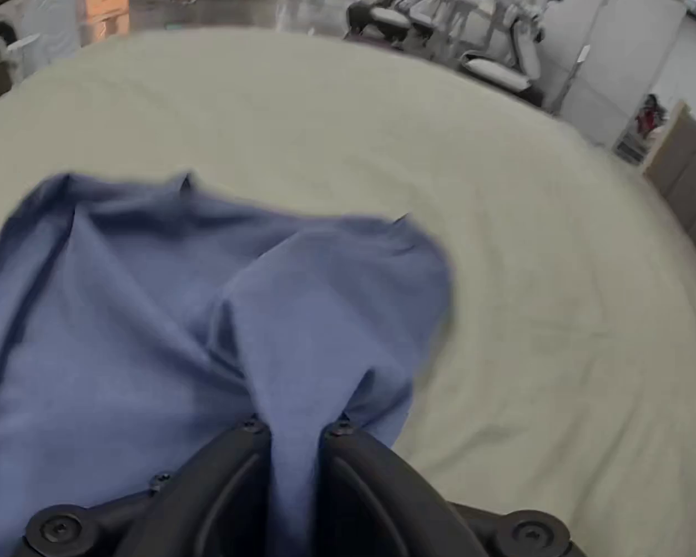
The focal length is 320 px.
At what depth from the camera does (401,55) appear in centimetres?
70.0

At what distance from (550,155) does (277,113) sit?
52.1 cm

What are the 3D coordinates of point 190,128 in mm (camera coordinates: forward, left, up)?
(283, 164, 162)

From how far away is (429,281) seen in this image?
0.175 metres

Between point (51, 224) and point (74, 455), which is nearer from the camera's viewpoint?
point (74, 455)

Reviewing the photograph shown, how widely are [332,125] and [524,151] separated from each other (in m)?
0.352

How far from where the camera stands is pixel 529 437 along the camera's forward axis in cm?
17.0

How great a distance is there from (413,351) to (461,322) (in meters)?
0.065

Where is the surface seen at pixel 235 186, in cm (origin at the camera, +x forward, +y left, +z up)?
(24.0, 9.1, 7.6)

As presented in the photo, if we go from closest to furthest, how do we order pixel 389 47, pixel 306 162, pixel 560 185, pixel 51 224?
pixel 51 224, pixel 306 162, pixel 560 185, pixel 389 47

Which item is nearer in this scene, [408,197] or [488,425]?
[488,425]

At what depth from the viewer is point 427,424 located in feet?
0.536

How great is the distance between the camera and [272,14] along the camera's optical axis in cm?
339.7

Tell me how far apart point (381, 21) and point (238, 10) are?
100.27 inches

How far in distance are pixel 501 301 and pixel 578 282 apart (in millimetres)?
132

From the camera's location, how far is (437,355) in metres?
0.191

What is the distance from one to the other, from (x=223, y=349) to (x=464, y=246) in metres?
0.214

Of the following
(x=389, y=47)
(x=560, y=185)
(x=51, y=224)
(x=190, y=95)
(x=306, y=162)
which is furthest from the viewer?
(x=389, y=47)

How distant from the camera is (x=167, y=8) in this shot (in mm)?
3372

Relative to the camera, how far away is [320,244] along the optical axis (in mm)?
151

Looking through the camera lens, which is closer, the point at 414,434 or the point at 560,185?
the point at 414,434

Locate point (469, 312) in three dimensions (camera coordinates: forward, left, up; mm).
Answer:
(218, -88, -25)

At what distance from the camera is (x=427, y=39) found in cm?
370.4
